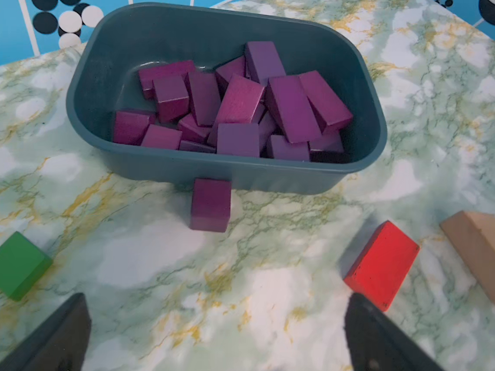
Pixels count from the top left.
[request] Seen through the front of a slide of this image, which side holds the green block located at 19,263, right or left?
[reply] left
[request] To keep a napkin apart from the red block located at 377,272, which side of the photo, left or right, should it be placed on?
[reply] left
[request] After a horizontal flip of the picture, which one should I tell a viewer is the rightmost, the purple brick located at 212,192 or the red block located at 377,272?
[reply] the purple brick
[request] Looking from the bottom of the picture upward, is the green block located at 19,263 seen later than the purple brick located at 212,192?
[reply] no
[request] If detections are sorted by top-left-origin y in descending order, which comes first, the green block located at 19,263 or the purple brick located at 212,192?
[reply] the green block
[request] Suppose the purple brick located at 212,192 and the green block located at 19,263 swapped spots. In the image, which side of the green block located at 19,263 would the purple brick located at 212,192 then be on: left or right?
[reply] left
